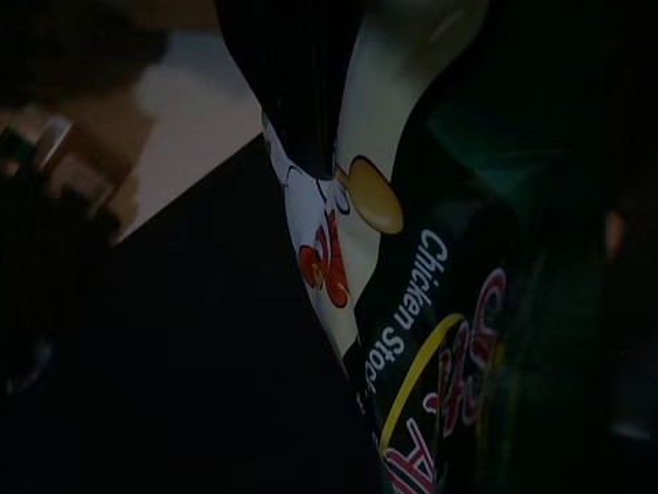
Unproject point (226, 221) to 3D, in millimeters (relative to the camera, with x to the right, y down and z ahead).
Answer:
(-20, -5, 106)

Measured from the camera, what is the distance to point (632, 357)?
95 millimetres

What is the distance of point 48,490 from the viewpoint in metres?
0.097

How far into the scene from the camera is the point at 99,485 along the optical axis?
0.097 m

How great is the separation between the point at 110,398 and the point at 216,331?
0.022m

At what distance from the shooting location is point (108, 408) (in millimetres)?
99

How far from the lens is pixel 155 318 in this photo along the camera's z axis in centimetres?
10.3

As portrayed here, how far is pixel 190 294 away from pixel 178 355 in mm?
11

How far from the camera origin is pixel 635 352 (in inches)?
3.72

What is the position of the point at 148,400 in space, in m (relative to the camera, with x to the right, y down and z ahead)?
(-0.032, 0.027, 0.099)

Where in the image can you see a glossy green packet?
(453, 344)

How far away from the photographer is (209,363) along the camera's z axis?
0.100 meters

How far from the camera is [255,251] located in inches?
4.11
